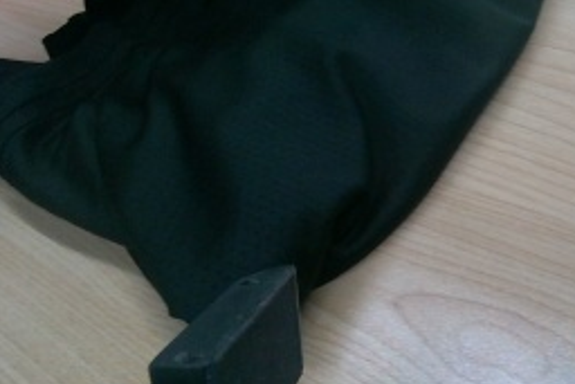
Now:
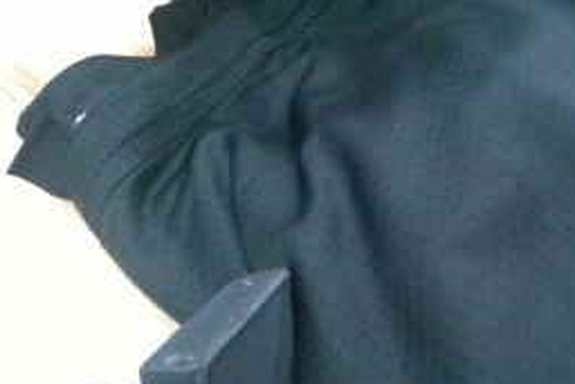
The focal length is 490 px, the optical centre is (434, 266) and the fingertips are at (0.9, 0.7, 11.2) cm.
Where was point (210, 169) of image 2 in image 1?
[85, 126]
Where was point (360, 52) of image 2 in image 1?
[198, 38]
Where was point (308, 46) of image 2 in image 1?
[162, 41]
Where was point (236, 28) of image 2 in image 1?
[106, 33]
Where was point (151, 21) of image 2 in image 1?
[45, 43]
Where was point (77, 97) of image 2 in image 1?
out of view
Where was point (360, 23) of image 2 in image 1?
[200, 21]
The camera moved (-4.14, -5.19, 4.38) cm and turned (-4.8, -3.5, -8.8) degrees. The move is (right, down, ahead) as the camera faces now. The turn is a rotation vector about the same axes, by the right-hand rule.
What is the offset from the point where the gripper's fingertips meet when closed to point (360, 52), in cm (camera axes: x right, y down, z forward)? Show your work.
Same point in image 1: (198, 38)
Lens distortion: small
Without the rotation = (198, 38) rotated by (4.8, 3.5, 8.8) degrees = (265, -40)
Disparity in x = 265 - 360 = -95 px
Pixels from centre = 265 - 434 = -169 px
Depth = (focal length × move right - pixels from centre × move ahead) / disparity = (490 × (-4.14) - (-169) × 4.38) / (-95) = (-2028.6 - (-740.22)) / (-95) = -1288.38 / (-95) = 13.6 cm
Right of the camera = (x - centre x) × depth / focal length = (360 - 434) × 13.6 / 490 = -2.1 cm
Down from the camera = (y - centre y) × depth / focal length = (52 - 266) × 13.6 / 490 = -5.9 cm
From the fingertips = (right, down, depth) - fingertips = (-2.1, -5.9, 13.6) - (0.9, 0.7, 11.2) = (-3.0, -6.6, 2.4) cm
Between the fingers? no
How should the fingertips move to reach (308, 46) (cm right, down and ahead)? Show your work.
Same point in image 1: (162, 41)
Lens distortion: small
Without the rotation = (162, 41) rotated by (4.8, 3.5, 8.8) degrees = (229, -41)
Disparity in y = -41 - 46 = -87 px
Pixels from centre = -41 - 266 = -307 px
Depth = (focal length × move down - pixels from centre × move ahead) / disparity = (490 × (-5.19) - (-307) × 4.38) / (-87) = (-2543.1 - (-1344.66)) / (-87) = -1198.44 / (-87) = 13.8 cm
Right of the camera = (x - centre x) × depth / focal length = (308 - 434) × 13.8 / 490 = -3.5 cm
Down from the camera = (y - centre y) × depth / focal length = (46 - 266) × 13.8 / 490 = -6.2 cm
From the fingertips = (right, down, depth) - fingertips = (-3.5, -6.2, 13.8) - (0.9, 0.7, 11.2) = (-4.4, -6.9, 2.6) cm
Between the fingers? no
